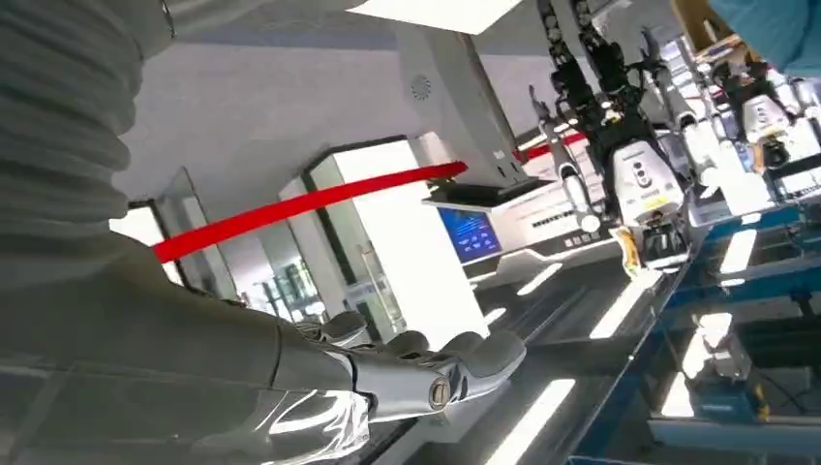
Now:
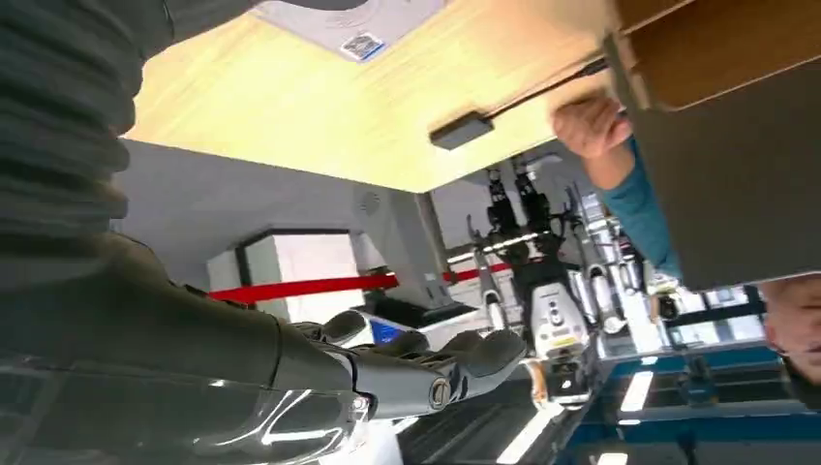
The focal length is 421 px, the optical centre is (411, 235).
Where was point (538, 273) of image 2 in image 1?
[618, 135]
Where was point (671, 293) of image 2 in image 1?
[779, 135]
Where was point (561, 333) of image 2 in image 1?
[650, 195]
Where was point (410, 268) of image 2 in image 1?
[477, 149]
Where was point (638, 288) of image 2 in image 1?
[736, 138]
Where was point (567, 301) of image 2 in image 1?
[655, 159]
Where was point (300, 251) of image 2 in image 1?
[361, 163]
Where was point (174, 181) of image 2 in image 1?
[226, 113]
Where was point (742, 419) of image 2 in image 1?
out of view
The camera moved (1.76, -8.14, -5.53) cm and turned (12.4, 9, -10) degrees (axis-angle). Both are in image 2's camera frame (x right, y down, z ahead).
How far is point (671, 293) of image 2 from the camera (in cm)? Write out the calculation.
Match in image 1: (779, 135)
Lens distortion: small
Without the rotation = (779, 135) rotated by (-12.4, -9, 10) degrees = (675, 285)
Shift in y = 285 − 293 = -8 px, too small to triangulate
Depth ≈ 391.9 cm
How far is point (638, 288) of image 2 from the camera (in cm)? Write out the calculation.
Match in image 1: (736, 138)
Lens distortion: small
Without the rotation = (736, 138) rotated by (-12.4, -9, 10) degrees = (641, 281)
Shift in y = 281 − 288 = -7 px, too small to triangulate
Depth ≈ 413.4 cm
